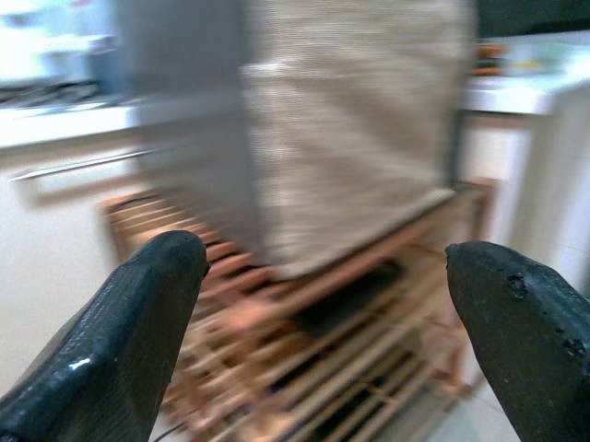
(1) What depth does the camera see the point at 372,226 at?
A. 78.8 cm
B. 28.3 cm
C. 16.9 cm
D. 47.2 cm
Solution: D. 47.2 cm
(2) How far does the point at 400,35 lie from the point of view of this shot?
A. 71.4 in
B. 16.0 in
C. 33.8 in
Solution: B. 16.0 in
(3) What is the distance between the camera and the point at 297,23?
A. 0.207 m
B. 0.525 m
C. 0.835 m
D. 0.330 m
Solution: D. 0.330 m
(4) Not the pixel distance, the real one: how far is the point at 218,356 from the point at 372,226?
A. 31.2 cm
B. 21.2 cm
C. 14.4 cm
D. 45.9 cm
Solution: A. 31.2 cm
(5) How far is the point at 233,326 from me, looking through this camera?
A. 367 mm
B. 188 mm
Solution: A. 367 mm
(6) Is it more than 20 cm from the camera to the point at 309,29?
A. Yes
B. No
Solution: A. Yes
